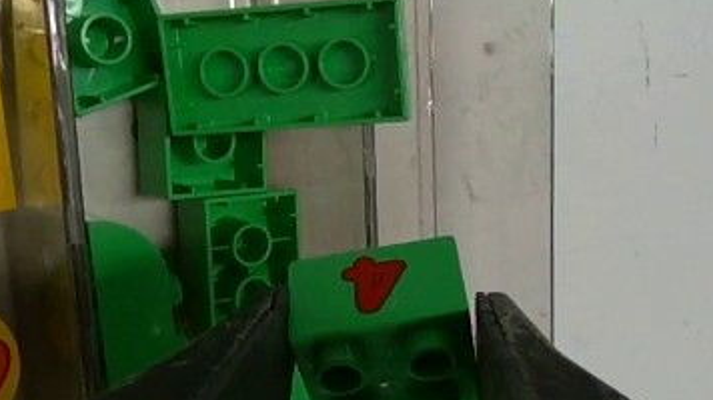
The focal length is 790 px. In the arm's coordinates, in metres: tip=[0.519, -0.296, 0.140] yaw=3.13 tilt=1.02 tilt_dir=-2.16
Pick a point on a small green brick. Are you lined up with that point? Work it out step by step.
Small green brick: pixel (237, 241)
Spot straight below the gripper: (383, 307)
Offset right in the picture ≈ 0.024 m, after correcting for the viewing angle (in raw pixels, the point is left of the landing spot)
Offset up in the picture ≈ 0.002 m
Picture right, in the arm's axes = (cos(yaw), sin(yaw)) = (cos(3.13), sin(3.13)) = (-1.000, 0.012)
Picture up, in the arm's axes = (-sin(yaw), cos(yaw)) = (-0.012, -1.000)
Move = offset right × picture right + offset up × picture up = 0.024 × (-1.000, 0.012) + 0.002 × (-0.012, -1.000) = (-0.024, -0.002) m
Target = tip + move = (0.519, -0.296) + (-0.024, -0.002) = (0.495, -0.298) m
Distance to move = √((-0.024)² + (-0.002)²) = 0.024 m
Lined up (within 0.02 m)? 0.024 ≥ 0.02, so no
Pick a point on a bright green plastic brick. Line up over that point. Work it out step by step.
Bright green plastic brick: pixel (321, 63)
Spot straight below the gripper: (383, 307)
Offset right in the picture ≈ 0.023 m, after correcting for the viewing angle (in raw pixels, the point is left of the landing spot)
Offset up in the picture ≈ 0.052 m
Picture right, in the arm's axes = (cos(yaw), sin(yaw)) = (cos(3.13), sin(3.13)) = (-1.000, 0.012)
Picture up, in the arm's axes = (-sin(yaw), cos(yaw)) = (-0.012, -1.000)
Move = offset right × picture right + offset up × picture up = 0.023 × (-1.000, 0.012) + 0.052 × (-0.012, -1.000) = (-0.024, -0.052) m
Target = tip + move = (0.519, -0.296) + (-0.024, -0.052) = (0.495, -0.348) m
Distance to move = √((-0.024)² + (-0.052)²) = 0.057 m
Lined up already (within 0.02 m)? 0.057 ≥ 0.02, so no
